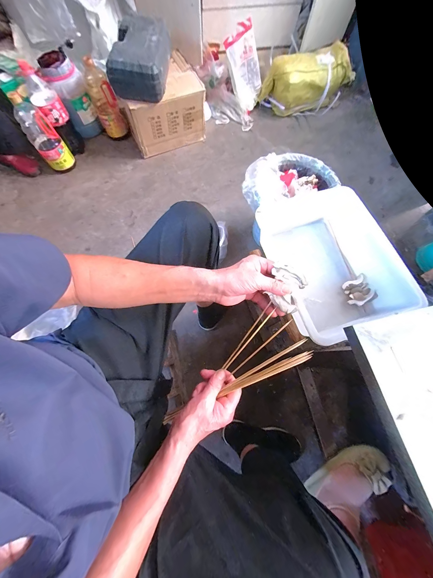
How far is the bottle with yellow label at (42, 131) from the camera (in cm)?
83.7
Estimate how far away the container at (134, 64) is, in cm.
77.5
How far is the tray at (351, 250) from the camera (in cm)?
57.6
